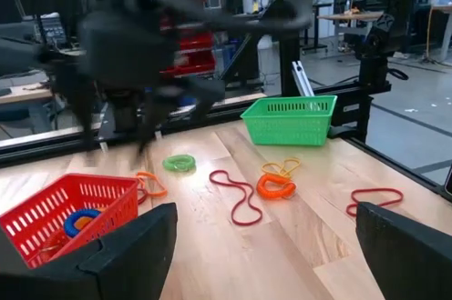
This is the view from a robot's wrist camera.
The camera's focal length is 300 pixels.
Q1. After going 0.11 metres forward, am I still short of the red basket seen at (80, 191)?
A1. yes

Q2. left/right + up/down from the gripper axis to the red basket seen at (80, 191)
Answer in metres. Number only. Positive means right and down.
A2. (-0.212, 0.099)

